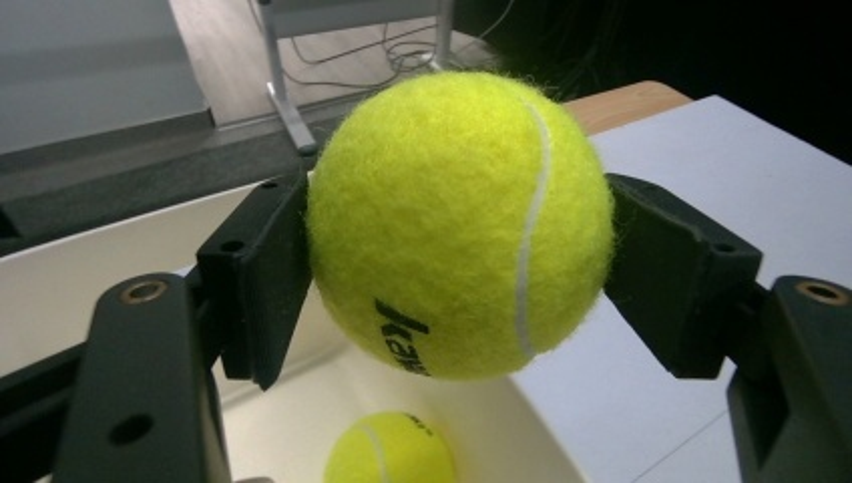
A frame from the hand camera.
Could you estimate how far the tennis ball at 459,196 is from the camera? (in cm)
7.9cm
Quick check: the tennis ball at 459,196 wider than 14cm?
No
